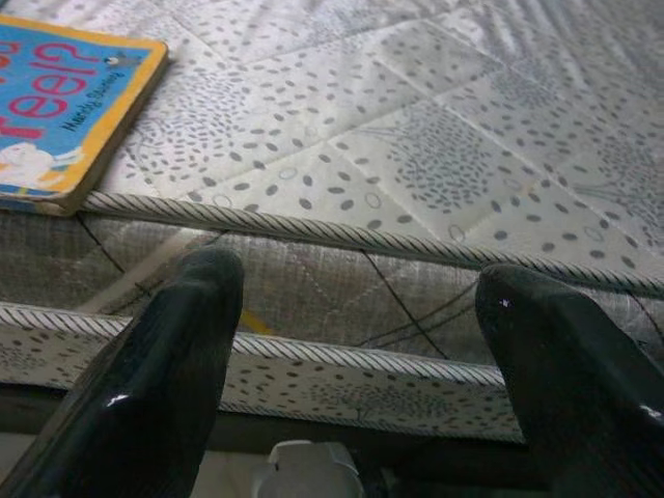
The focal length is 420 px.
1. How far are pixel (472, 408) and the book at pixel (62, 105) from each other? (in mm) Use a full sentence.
The distance separating pixel (472, 408) and the book at pixel (62, 105) is roughly 316 mm.
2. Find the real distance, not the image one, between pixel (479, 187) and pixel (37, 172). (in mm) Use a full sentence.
The distance of pixel (479, 187) from pixel (37, 172) is about 231 mm.
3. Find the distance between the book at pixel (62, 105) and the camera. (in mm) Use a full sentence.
From the lens, the book at pixel (62, 105) is about 232 mm away.
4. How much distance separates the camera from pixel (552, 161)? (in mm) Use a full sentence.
Seen from the camera, pixel (552, 161) lies at a depth of 277 mm.
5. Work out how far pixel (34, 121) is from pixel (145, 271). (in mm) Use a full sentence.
Measured point to point, pixel (34, 121) and pixel (145, 271) are 99 mm apart.
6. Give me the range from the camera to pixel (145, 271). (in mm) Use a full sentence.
The depth of pixel (145, 271) is 212 mm.
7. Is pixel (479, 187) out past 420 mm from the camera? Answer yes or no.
no
